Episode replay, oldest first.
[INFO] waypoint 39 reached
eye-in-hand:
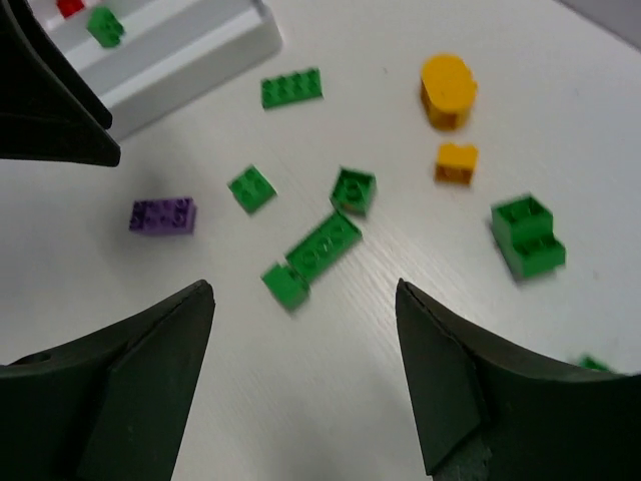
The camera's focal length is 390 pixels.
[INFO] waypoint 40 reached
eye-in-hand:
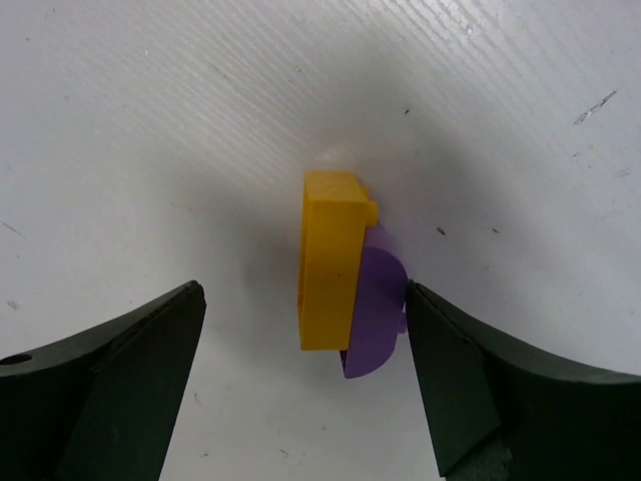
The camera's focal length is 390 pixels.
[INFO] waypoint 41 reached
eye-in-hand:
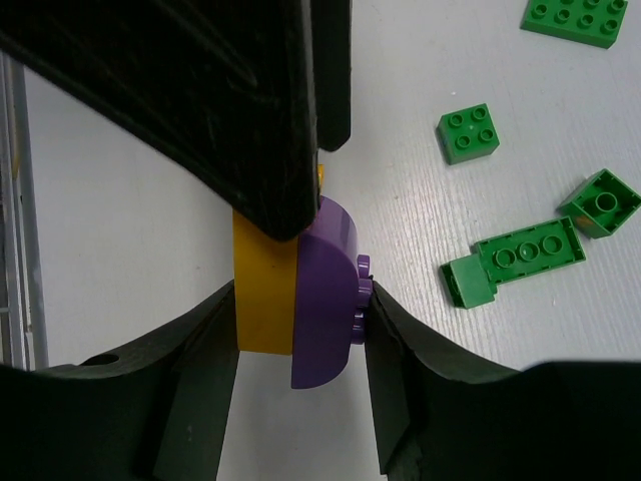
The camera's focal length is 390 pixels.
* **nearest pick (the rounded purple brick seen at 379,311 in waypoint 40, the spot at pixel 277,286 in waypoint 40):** the rounded purple brick seen at 379,311 in waypoint 40
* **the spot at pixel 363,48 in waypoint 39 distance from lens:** 41.1 cm
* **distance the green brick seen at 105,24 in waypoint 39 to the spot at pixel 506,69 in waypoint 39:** 45.6 cm
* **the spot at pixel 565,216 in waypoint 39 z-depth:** 31.4 cm
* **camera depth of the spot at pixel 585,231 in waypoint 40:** 15.8 cm
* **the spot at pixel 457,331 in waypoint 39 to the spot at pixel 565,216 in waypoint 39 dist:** 27.6 cm
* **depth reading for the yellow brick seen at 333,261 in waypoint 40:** 14.0 cm
